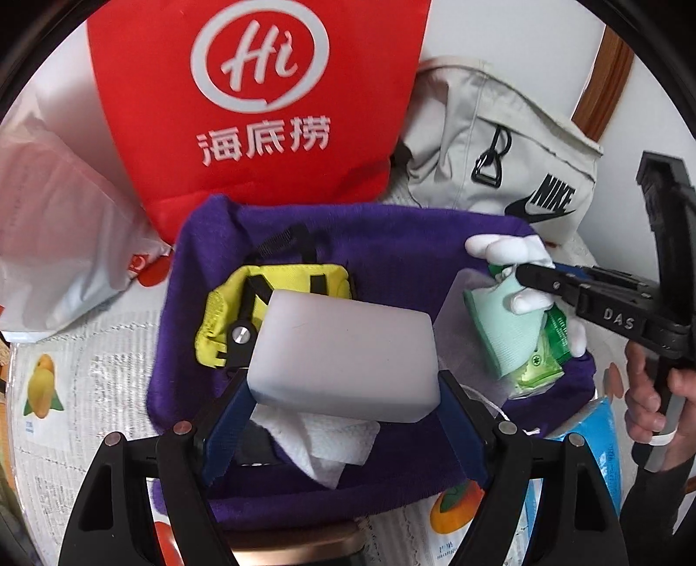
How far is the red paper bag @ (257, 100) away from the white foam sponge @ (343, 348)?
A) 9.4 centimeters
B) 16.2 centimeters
B) 16.2 centimeters
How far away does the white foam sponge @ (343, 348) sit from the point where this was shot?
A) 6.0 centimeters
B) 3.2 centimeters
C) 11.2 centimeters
C) 11.2 centimeters
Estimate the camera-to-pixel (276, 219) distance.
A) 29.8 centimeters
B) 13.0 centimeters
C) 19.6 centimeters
C) 19.6 centimeters
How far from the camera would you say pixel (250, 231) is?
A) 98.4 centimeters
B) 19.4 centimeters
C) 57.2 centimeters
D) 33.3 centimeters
B) 19.4 centimeters
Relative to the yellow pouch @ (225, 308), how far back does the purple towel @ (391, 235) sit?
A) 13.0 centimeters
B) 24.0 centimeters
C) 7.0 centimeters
C) 7.0 centimeters
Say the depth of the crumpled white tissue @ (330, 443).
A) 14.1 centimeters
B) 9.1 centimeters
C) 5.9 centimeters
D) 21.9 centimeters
A) 14.1 centimeters
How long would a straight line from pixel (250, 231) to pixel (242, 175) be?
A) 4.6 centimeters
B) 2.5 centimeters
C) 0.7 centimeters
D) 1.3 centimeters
A) 4.6 centimeters
